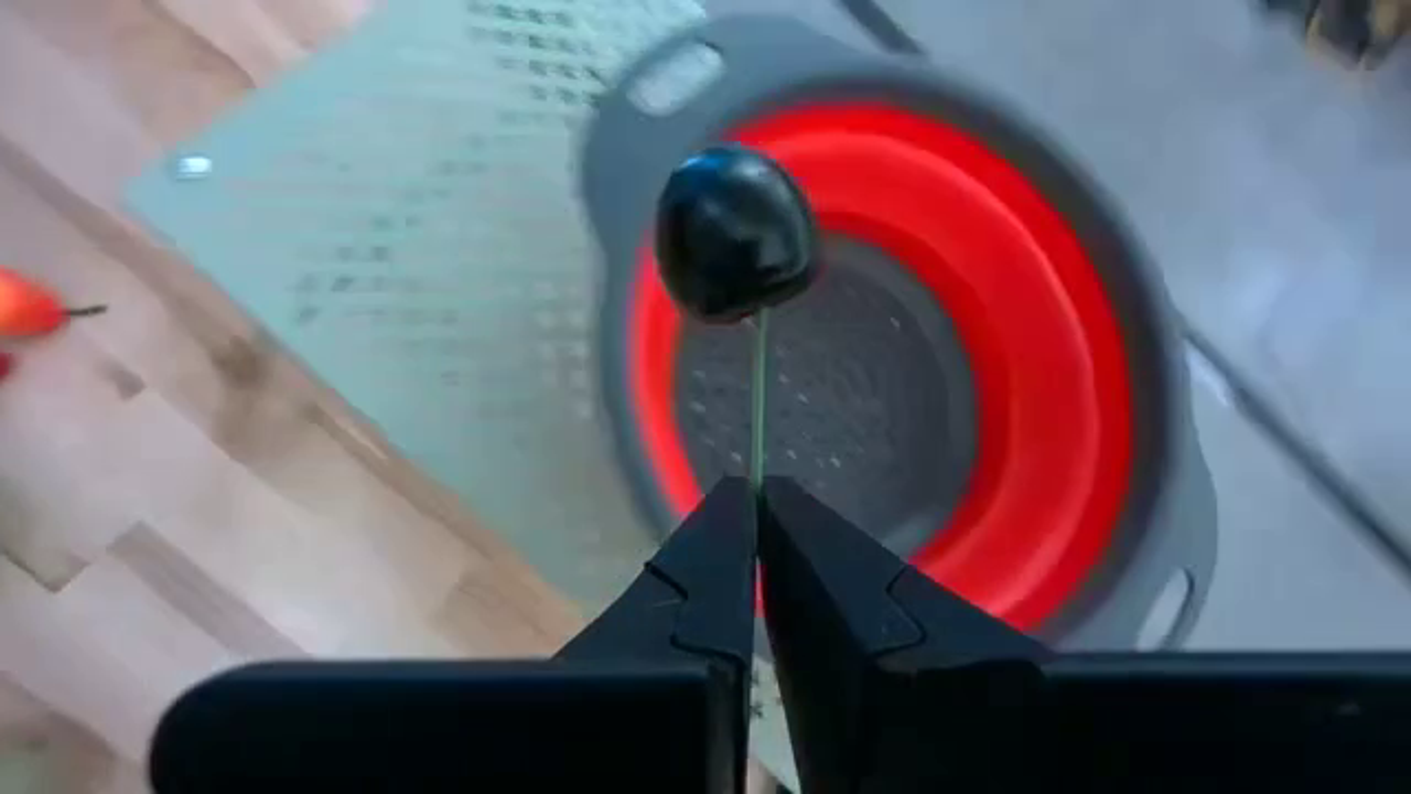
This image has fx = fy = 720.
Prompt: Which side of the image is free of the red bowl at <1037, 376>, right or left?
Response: left

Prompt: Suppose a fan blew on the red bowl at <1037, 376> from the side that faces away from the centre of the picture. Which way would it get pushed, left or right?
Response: left

